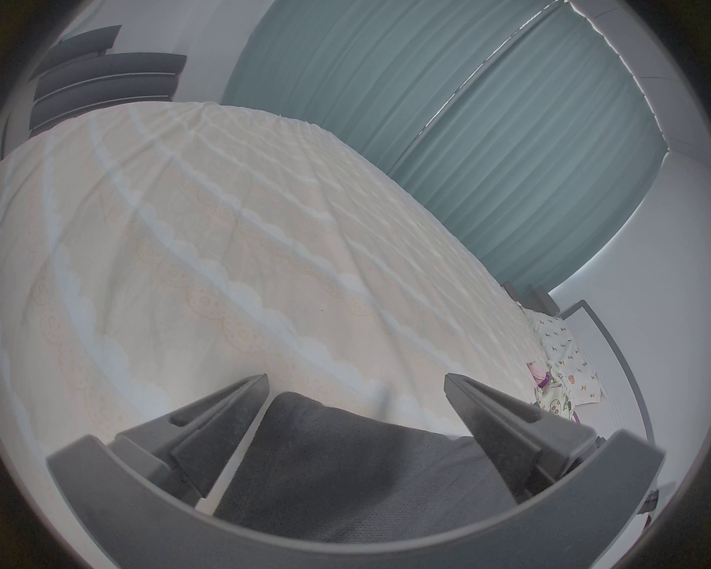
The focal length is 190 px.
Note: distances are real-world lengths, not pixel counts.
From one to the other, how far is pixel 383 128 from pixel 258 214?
1.300 m

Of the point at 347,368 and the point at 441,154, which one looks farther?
the point at 441,154

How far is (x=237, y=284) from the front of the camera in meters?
0.117

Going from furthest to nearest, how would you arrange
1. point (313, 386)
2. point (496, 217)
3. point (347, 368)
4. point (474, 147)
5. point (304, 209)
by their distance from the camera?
point (496, 217) → point (474, 147) → point (304, 209) → point (347, 368) → point (313, 386)

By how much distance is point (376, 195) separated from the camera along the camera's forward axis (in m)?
0.477

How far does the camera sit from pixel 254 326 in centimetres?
10.8

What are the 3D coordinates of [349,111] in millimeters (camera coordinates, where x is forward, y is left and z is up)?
(1016, 33, 1155)

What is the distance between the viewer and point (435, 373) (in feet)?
0.584

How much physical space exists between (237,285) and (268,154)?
11.17 inches

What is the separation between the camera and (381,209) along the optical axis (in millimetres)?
419

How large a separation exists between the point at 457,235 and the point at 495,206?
13.54 inches

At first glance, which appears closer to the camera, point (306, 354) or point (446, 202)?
point (306, 354)

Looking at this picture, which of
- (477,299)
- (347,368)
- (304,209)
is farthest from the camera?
(477,299)

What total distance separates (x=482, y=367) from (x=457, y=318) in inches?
3.46

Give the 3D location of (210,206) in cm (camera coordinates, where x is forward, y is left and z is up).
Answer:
(14.1, 12.9, 7.0)

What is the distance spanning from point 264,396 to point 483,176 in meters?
1.483

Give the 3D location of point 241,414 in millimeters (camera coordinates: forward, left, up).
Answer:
(64, 47, -54)

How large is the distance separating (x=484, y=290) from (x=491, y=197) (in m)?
0.900

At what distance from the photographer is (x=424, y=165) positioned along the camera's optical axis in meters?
1.085

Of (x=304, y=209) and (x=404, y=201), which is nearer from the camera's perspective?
(x=304, y=209)

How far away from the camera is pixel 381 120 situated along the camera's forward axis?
0.999m

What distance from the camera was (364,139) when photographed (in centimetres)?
109.6

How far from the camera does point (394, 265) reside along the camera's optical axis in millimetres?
269
